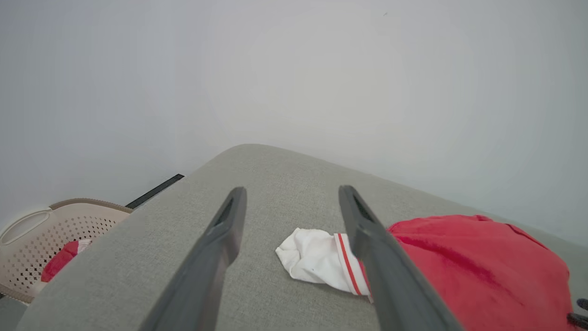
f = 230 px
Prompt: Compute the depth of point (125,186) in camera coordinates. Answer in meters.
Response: around 0.730 meters

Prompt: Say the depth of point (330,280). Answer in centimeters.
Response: around 24.4 centimeters

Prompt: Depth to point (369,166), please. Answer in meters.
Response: around 0.678 meters

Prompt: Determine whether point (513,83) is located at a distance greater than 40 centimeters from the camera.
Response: yes

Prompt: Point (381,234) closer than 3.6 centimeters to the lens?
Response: no

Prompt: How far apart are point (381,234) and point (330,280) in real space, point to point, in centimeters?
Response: around 19.7 centimeters

